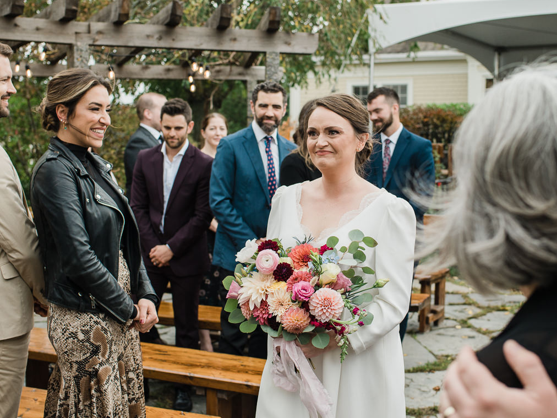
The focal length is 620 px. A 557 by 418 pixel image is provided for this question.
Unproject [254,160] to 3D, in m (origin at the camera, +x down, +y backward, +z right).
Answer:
(-0.37, -4.72, -0.18)

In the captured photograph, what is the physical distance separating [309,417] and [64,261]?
4.03ft

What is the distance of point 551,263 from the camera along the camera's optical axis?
1013 millimetres

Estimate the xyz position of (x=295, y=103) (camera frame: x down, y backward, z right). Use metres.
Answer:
(-3.91, -22.65, 0.64)

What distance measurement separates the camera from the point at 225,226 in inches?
181

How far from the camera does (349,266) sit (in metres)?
2.57

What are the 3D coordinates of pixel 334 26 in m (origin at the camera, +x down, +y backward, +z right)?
(-3.74, -12.42, 1.14)

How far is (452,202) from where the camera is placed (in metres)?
1.18

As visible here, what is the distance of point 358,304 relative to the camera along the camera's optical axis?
2.53 m

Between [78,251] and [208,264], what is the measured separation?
7.93ft

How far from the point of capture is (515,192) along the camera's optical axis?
1030 millimetres

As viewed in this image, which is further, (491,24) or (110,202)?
(491,24)

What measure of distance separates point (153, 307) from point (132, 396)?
1.38 feet

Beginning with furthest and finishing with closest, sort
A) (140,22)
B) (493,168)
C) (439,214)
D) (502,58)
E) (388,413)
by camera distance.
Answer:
(140,22) → (502,58) → (388,413) → (439,214) → (493,168)

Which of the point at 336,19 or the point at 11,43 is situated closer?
the point at 11,43

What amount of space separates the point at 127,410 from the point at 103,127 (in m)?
1.33

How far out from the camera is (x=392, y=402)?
2.60 meters

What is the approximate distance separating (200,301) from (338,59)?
8757 mm

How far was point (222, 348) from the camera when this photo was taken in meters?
4.51

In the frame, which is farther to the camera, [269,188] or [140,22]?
[140,22]

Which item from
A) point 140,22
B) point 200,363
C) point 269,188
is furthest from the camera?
point 140,22

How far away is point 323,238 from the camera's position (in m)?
2.71

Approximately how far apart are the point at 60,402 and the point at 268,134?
271 centimetres
